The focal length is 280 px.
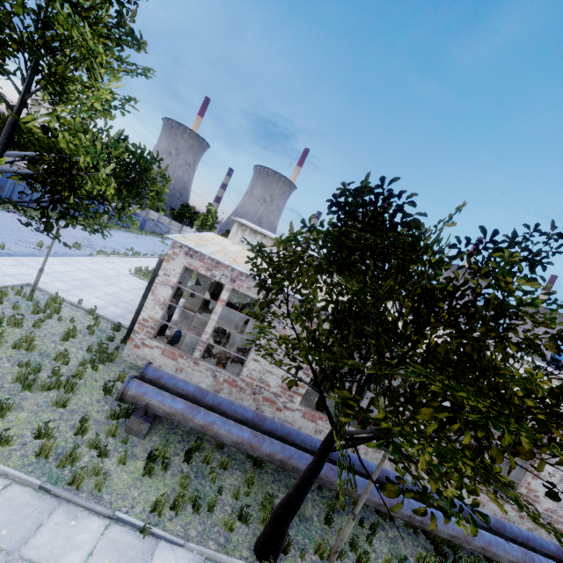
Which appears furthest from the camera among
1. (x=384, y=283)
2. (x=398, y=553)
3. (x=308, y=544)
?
(x=398, y=553)

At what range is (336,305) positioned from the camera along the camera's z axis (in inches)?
222

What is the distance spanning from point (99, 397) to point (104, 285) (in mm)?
10805

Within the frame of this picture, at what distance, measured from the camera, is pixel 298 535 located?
7035mm

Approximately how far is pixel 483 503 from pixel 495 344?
42.5 feet

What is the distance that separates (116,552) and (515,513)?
49.7 feet

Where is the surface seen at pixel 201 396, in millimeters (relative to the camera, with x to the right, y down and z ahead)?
(-2475, 3530, 8656)

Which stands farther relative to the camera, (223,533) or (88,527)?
(223,533)

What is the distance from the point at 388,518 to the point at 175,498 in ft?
23.2

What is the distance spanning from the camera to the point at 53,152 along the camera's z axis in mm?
6562

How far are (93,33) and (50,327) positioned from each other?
31.8 ft

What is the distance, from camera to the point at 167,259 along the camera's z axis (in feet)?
34.6

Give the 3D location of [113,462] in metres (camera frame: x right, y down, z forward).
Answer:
(-3.98, 4.27, 6.64)

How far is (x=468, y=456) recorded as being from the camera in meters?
3.14

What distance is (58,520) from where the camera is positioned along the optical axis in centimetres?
512

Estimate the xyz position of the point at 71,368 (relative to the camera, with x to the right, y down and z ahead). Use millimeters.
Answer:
(-6731, 2780, 9031)

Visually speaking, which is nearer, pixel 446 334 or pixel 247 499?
pixel 446 334

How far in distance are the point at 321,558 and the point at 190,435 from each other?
460 cm

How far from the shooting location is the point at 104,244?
89.7ft

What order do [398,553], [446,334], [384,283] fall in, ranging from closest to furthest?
[446,334] < [384,283] < [398,553]

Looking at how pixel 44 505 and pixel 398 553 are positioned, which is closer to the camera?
pixel 44 505

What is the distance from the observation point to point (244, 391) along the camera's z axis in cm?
1102

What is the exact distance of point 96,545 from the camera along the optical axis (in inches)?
197
